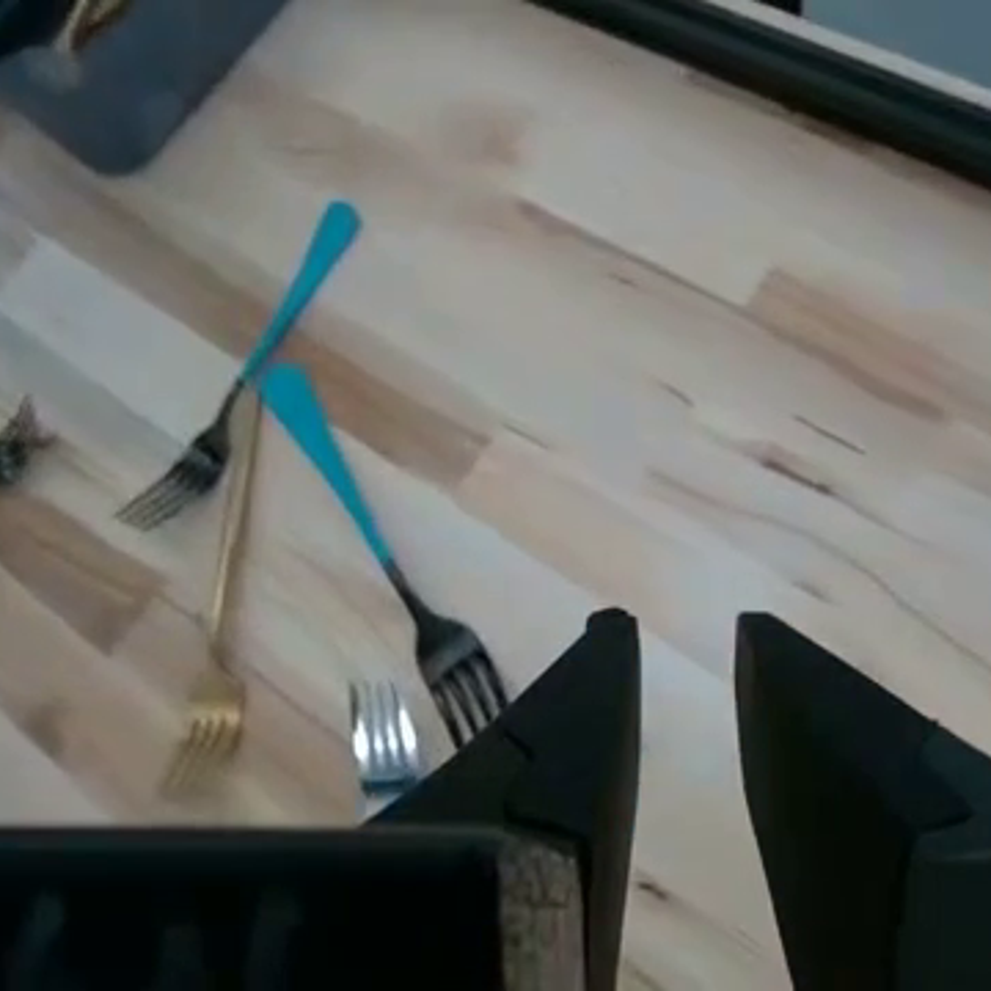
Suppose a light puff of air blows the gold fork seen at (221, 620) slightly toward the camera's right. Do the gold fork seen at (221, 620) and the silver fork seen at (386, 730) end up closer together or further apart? closer together
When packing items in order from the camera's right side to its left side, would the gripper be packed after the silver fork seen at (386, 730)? no
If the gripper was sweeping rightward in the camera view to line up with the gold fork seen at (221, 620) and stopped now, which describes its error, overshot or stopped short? overshot
